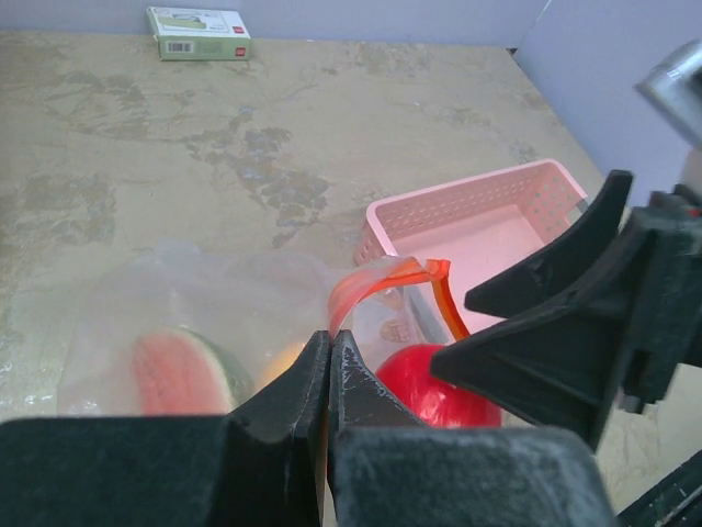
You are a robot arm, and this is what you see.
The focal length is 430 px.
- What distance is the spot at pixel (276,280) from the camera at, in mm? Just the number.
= 419
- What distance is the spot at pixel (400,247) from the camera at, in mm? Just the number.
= 487
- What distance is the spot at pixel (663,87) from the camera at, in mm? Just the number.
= 162
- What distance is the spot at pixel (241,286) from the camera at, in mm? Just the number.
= 406
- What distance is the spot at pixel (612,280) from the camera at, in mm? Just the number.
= 156
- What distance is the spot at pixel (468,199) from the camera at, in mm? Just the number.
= 495
